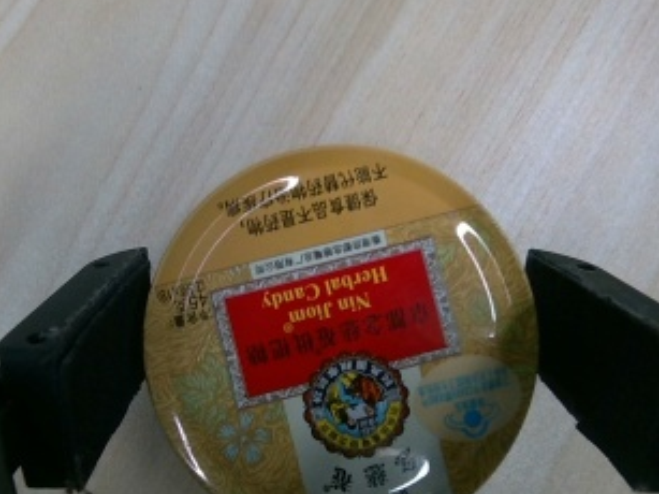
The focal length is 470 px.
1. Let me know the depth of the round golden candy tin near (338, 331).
The z-distance from the camera to the round golden candy tin near (338, 331) is 3.3 inches.
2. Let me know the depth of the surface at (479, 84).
The z-distance from the camera to the surface at (479, 84) is 4.4 inches.
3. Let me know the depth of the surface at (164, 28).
The z-distance from the camera to the surface at (164, 28) is 4.2 inches.
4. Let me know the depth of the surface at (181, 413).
The z-distance from the camera to the surface at (181, 413) is 3.2 inches.
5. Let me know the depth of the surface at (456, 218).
The z-distance from the camera to the surface at (456, 218) is 3.4 inches.
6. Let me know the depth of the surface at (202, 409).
The z-distance from the camera to the surface at (202, 409) is 3.2 inches.
